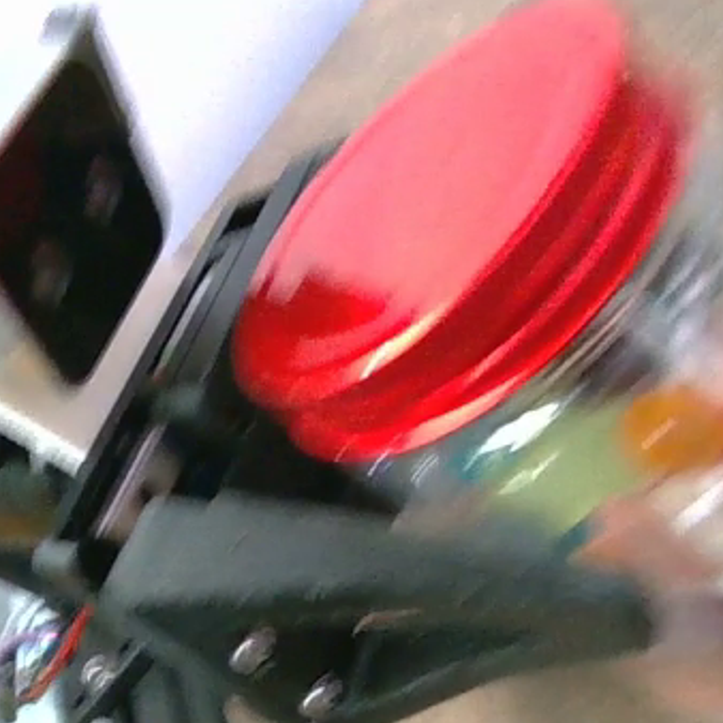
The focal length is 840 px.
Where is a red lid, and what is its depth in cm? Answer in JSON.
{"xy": [416, 264], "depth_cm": 10.1}
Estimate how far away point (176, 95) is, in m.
0.619
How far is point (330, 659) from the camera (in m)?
0.160
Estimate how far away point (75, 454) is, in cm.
16.7
